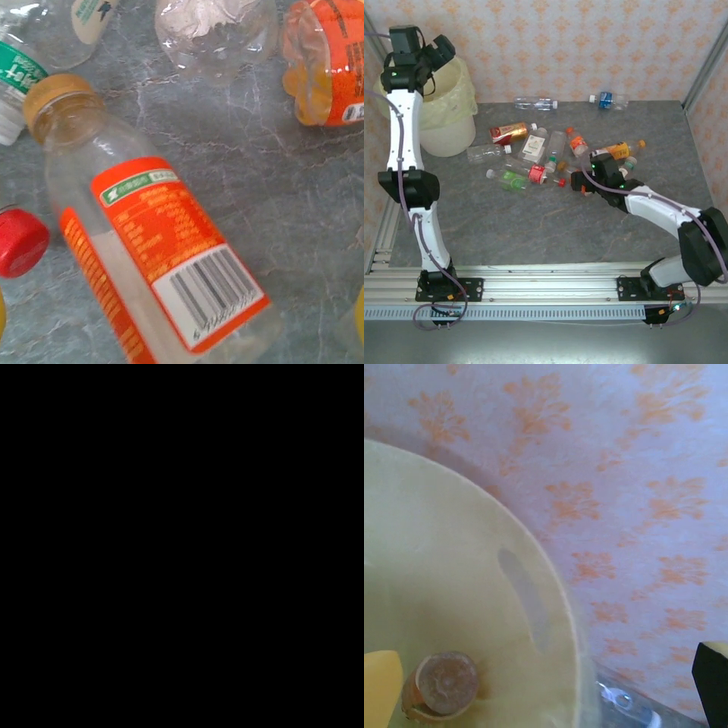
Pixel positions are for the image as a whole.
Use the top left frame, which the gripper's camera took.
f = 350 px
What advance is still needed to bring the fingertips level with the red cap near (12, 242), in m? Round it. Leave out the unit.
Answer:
0.05
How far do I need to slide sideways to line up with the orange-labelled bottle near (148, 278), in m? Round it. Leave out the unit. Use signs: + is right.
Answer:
-0.01
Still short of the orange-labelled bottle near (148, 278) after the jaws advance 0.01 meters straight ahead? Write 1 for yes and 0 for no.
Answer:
1
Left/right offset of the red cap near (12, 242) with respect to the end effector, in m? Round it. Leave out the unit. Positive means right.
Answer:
-0.07
